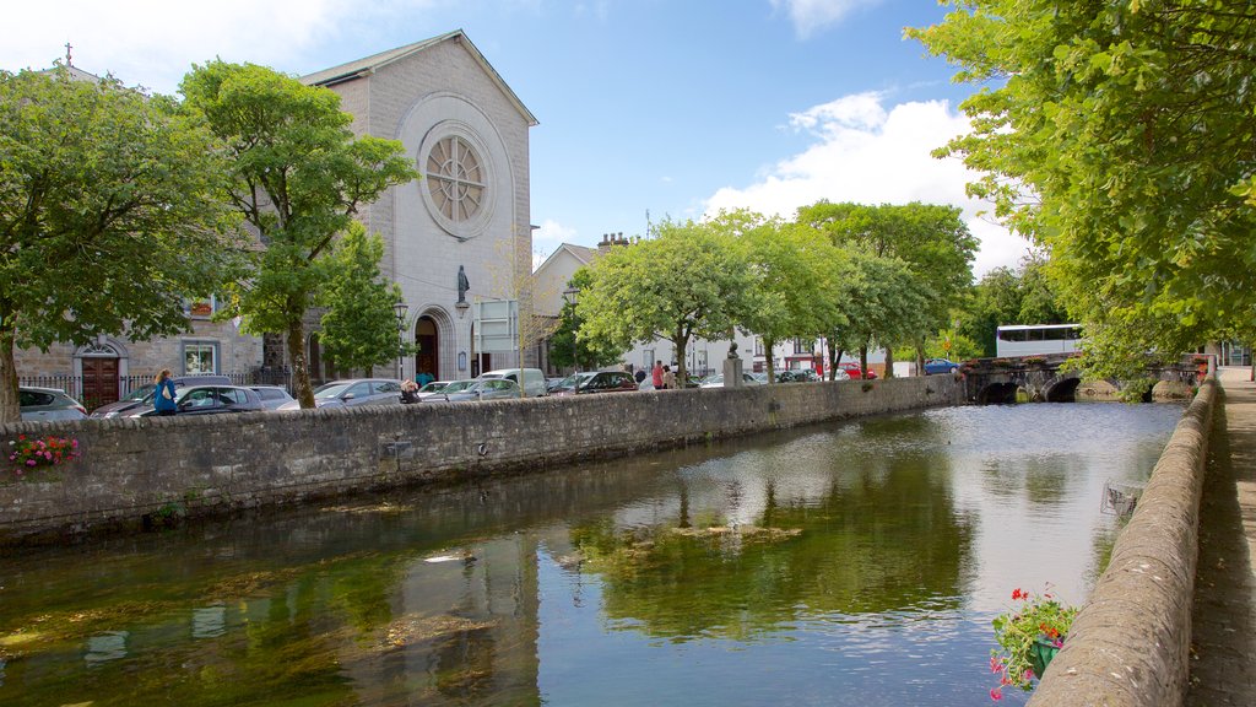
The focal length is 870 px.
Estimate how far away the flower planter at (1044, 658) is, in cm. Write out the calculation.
Endpoints: (1061, 641), (1037, 679)
Real size ≈ 25.7 cm
Apparent size = sqrt((1061 - 1037)^2 + (679 - 641)^2) = 45 px
Distance = focal length * real size / apparent size = 870 * 25.7 / 45 = 496.9 cm
